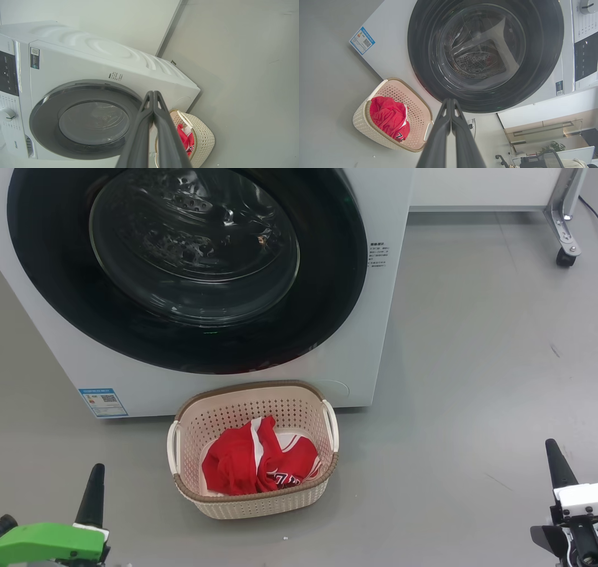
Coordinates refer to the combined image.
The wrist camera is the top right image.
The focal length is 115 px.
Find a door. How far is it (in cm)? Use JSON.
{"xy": [542, 58], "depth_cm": 31.8}
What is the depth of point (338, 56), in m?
0.40
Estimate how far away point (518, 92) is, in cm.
38.5
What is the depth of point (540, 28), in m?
0.29
